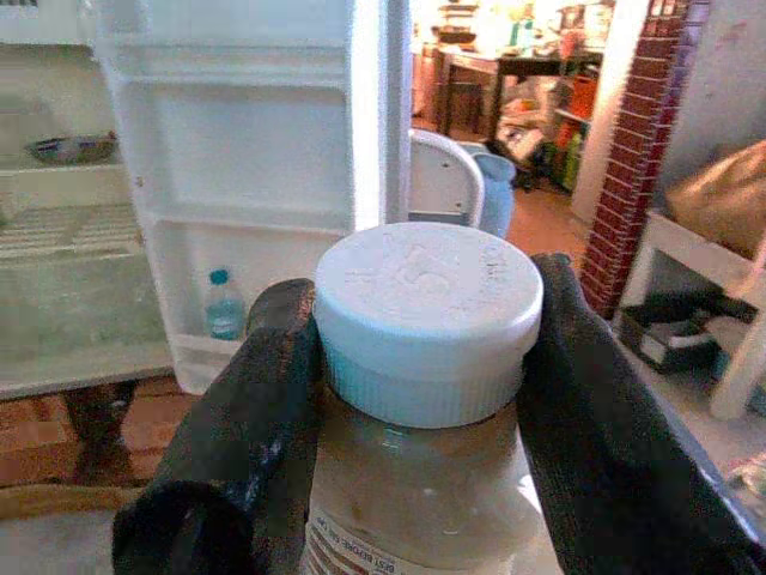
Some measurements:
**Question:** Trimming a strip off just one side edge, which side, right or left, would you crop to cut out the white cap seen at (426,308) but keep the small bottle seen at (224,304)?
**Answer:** right

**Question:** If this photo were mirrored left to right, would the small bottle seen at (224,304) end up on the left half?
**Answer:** no

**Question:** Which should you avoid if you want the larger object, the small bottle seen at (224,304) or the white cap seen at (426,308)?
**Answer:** the white cap

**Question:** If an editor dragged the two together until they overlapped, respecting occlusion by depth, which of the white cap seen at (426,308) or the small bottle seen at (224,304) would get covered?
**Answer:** the small bottle

